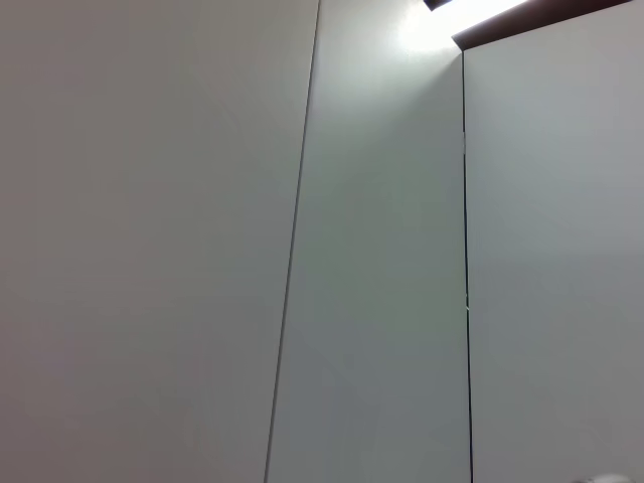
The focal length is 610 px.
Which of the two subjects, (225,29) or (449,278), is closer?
(225,29)

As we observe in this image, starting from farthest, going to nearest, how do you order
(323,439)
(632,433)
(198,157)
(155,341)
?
(632,433), (323,439), (198,157), (155,341)

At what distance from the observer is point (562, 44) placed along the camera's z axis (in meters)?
1.018

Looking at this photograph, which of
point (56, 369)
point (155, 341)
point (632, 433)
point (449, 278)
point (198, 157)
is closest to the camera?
point (56, 369)

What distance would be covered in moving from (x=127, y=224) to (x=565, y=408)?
2.199 ft

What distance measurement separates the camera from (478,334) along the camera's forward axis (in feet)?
3.184

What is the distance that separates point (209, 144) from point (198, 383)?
0.681 feet

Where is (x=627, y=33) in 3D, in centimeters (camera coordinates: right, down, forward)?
(48.0, -32.5, 95.2)

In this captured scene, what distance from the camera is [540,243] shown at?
94.5 cm

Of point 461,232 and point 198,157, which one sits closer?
point 198,157

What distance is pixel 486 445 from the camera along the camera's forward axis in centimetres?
91.3

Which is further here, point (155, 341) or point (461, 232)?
point (461, 232)

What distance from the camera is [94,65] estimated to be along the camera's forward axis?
45.4cm

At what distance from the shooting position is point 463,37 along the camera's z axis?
2.587 m

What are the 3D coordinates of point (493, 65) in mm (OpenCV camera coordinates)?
(317, -318, 1099)

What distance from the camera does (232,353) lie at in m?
0.535

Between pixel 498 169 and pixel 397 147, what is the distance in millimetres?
250

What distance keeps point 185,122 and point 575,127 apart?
2.236 ft

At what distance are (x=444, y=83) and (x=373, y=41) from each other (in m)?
0.248

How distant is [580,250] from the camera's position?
0.902 metres

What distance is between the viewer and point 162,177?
494mm

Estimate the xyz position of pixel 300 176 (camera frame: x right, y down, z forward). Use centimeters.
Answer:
(-1.6, -7.3, 65.7)

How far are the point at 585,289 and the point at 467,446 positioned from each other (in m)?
0.288
